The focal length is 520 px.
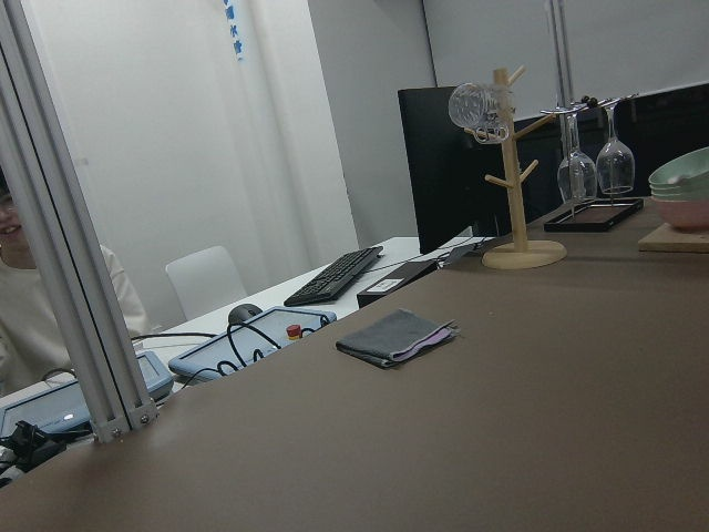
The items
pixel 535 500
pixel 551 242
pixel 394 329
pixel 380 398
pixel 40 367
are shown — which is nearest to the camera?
pixel 535 500

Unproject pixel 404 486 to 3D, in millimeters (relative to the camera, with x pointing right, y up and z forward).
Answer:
(40, -174, 414)

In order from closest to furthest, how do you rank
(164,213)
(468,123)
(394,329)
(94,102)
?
1. (394,329)
2. (468,123)
3. (94,102)
4. (164,213)

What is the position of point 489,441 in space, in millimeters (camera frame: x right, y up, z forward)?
(116, -149, 446)

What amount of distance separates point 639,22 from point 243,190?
1966 mm

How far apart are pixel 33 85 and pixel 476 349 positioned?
0.563 meters

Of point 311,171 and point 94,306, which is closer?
point 94,306

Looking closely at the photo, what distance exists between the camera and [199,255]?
2.284 metres

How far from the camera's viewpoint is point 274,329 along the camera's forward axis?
3.511 ft

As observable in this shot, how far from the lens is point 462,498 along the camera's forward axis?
0.386 metres

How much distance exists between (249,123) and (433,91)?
6.135 feet

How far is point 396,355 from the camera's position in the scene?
635 mm

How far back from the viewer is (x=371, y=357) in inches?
25.68

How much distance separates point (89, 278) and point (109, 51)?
2145 mm

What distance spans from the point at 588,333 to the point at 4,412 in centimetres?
101.3

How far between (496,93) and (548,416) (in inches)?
22.17

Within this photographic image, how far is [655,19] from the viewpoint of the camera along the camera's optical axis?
199.9 centimetres

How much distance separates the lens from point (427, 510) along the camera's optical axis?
1.256 ft

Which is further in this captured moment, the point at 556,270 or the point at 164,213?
the point at 164,213

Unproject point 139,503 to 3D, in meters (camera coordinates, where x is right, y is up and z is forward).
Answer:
(-0.195, -0.211, 0.463)

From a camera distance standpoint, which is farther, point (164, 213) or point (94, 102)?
point (164, 213)

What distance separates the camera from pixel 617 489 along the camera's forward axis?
363mm

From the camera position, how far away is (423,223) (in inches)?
39.57
